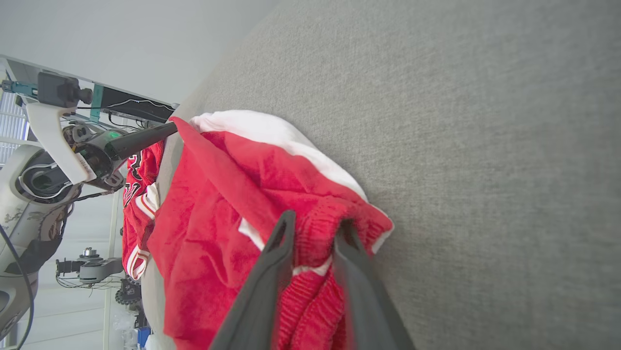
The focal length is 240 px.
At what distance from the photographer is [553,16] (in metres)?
0.088

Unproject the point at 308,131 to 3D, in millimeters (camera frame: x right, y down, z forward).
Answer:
(-1, -30, 170)

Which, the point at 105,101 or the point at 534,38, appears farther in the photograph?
the point at 105,101

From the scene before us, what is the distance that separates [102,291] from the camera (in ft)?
5.759

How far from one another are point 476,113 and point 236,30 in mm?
643

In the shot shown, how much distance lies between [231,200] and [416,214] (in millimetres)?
109

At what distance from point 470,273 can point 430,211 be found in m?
0.027

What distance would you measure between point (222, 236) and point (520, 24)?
19.6 cm

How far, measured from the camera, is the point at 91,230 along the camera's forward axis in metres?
1.871

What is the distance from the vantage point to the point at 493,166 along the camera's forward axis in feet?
0.303

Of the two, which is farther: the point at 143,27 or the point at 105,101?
the point at 105,101

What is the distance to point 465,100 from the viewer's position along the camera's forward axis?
0.105 meters

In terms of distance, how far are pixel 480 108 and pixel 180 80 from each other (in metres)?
0.938

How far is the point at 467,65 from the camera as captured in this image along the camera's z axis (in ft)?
0.352

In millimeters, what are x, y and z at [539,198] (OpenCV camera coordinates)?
(79, 9, 81)

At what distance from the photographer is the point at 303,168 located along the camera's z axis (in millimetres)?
136

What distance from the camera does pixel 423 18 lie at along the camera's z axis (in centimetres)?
12.9

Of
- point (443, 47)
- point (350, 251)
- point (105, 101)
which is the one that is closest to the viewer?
point (350, 251)

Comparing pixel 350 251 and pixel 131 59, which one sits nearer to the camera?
pixel 350 251

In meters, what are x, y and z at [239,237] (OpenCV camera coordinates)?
(-0.045, 0.040, 0.151)

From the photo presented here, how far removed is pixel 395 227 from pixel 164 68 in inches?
34.95

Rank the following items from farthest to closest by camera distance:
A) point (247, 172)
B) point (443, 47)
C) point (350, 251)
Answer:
point (247, 172) → point (443, 47) → point (350, 251)

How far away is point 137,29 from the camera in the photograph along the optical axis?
588mm
